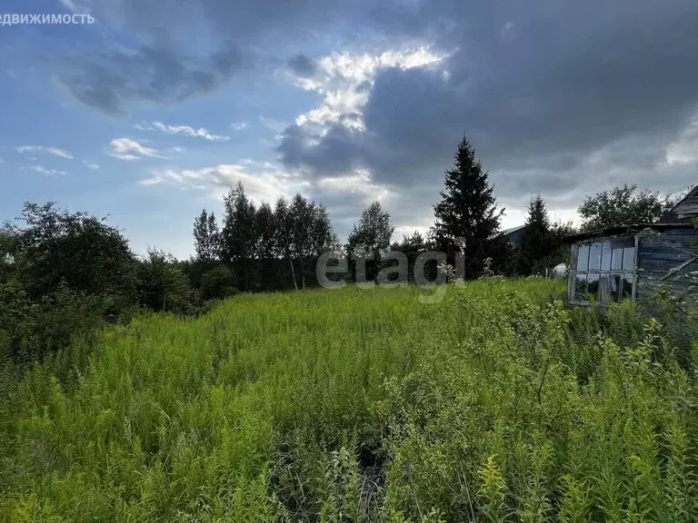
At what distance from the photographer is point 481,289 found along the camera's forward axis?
9.75 m

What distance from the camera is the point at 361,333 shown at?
6.90m

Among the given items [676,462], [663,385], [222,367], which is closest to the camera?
[676,462]

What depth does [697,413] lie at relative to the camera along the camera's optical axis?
7.27ft

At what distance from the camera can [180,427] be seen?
12.0ft

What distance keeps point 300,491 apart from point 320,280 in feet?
73.4

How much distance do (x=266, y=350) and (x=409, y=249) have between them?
19405mm

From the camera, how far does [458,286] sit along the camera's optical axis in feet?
11.9

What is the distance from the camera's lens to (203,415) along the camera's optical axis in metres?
3.66

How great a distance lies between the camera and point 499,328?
12.2ft

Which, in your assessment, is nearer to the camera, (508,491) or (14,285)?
(508,491)

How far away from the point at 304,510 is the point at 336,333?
4290 mm

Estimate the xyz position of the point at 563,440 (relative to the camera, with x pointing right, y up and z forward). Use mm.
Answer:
(1442, -1203, 2420)

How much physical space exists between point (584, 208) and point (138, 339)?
29.2 metres

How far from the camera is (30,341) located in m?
6.67

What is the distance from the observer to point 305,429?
3.30 meters

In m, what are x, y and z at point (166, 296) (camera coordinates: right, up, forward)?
(-5.81, -1.14, 13.20)

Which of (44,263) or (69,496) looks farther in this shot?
(44,263)

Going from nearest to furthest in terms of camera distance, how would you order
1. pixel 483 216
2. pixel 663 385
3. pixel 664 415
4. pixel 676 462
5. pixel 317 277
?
pixel 676 462
pixel 664 415
pixel 663 385
pixel 483 216
pixel 317 277

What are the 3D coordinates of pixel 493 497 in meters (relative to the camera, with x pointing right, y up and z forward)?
(0.64, -1.05, 1.64)

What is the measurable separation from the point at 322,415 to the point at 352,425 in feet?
0.99

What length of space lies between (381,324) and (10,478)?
5.54 m
